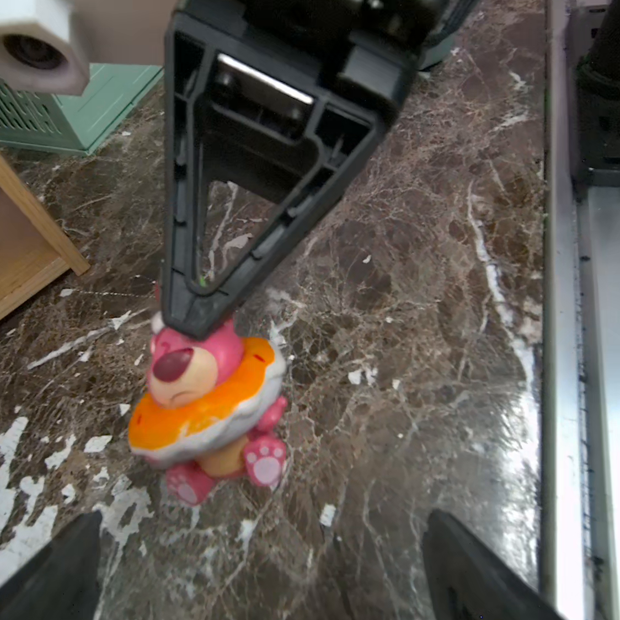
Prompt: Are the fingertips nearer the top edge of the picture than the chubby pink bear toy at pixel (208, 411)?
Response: No.

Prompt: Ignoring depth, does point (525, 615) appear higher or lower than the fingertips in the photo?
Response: Lower.

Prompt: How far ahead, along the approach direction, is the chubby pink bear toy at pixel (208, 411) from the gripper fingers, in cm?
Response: 2.1 centimeters.

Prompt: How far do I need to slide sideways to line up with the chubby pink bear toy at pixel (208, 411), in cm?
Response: 1.5 centimeters left.

